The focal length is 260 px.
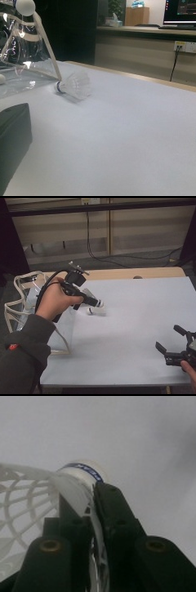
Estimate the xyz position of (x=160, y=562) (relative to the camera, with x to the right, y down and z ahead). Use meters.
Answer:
(0.015, 0.017, 0.068)

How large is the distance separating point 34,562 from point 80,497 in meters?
0.052

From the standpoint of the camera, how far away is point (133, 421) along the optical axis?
0.383 m

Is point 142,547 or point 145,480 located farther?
point 145,480

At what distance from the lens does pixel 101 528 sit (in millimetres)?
89

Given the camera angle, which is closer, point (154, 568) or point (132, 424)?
point (154, 568)

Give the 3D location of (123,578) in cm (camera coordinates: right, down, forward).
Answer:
(0.7, 2.6, 8.1)

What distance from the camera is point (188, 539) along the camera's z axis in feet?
1.184

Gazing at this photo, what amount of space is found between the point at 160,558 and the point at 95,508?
4.1 centimetres

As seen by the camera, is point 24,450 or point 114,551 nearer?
point 114,551

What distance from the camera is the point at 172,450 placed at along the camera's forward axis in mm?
395

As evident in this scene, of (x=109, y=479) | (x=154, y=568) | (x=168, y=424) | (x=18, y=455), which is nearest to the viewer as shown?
(x=154, y=568)

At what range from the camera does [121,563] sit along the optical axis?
81mm

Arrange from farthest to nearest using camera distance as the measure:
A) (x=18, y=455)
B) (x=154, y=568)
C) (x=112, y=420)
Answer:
1. (x=112, y=420)
2. (x=18, y=455)
3. (x=154, y=568)

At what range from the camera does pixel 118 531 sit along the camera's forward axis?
0.080 m

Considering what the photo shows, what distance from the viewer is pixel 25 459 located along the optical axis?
0.303m

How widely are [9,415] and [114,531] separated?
27.9cm

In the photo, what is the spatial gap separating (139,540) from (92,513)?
0.028 metres

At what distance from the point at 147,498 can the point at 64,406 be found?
16.5 cm

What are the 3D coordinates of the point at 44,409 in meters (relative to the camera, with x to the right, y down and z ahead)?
(-0.071, -0.110, 0.332)

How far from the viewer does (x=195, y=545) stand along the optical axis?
0.363 metres

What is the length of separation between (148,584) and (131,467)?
302 mm

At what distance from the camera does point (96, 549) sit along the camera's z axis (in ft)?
0.285
